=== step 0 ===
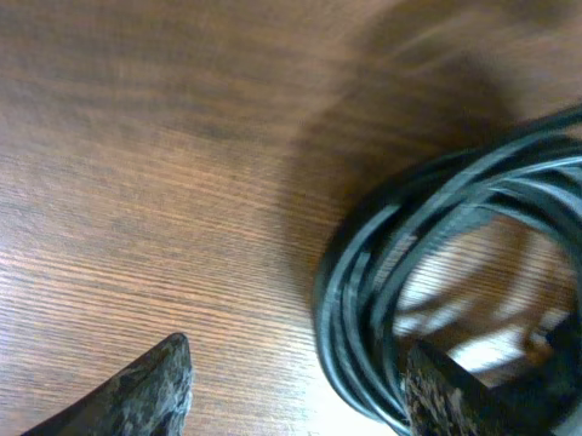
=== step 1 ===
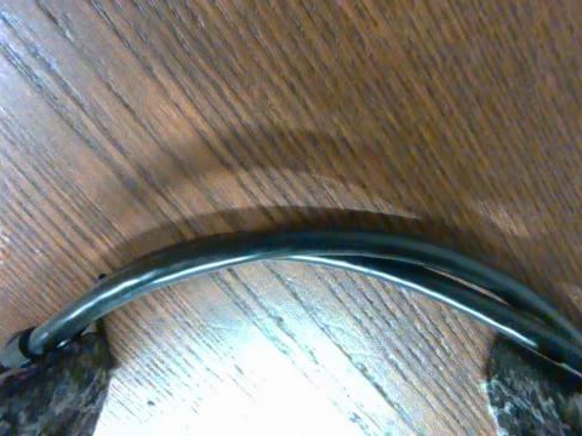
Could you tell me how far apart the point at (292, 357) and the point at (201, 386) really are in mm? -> 25
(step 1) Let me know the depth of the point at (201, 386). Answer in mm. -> 102
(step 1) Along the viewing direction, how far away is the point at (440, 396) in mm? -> 101
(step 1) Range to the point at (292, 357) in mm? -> 98
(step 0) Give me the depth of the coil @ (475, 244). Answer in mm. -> 161
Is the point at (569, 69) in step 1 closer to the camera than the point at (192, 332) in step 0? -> Yes.
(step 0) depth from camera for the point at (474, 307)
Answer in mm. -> 169
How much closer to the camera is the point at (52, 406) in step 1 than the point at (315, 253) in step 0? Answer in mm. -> 79
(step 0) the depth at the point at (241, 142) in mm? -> 140
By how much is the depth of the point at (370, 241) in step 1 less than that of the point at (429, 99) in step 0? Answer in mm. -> 61
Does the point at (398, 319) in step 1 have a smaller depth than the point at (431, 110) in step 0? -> Yes.
